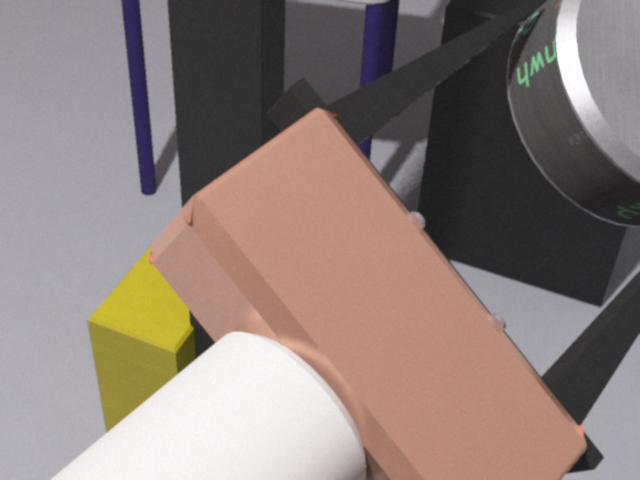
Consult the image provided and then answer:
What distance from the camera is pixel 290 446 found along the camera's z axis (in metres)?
0.217

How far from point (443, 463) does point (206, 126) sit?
2.394 ft

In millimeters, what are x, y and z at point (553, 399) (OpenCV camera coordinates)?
(60, 41, 255)

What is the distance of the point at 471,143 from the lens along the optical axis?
152.0cm

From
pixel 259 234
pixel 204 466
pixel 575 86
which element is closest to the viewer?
pixel 204 466

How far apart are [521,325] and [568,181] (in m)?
1.301

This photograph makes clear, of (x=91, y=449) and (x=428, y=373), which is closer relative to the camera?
(x=91, y=449)

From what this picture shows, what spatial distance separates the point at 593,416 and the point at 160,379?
0.665 m

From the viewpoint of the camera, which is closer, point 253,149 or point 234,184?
point 234,184

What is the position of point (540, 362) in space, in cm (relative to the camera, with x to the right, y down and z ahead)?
(33.9, 18.8, 152.6)

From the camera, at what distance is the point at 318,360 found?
23.1 centimetres

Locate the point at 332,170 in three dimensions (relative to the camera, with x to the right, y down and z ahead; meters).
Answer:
(0.003, -0.017, 0.247)

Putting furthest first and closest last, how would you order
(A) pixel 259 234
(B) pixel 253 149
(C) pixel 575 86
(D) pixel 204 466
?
(B) pixel 253 149 > (C) pixel 575 86 > (A) pixel 259 234 > (D) pixel 204 466

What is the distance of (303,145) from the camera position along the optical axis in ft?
0.805

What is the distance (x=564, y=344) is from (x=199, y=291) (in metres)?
1.379

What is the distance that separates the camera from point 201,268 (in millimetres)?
240

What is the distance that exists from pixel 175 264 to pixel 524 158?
51.22 inches

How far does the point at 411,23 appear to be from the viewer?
89.55 inches

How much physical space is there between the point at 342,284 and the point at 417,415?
3.6 centimetres

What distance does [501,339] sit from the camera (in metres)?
0.252

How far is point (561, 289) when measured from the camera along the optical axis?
5.334 ft

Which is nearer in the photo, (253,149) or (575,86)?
(575,86)

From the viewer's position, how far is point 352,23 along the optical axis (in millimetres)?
2264
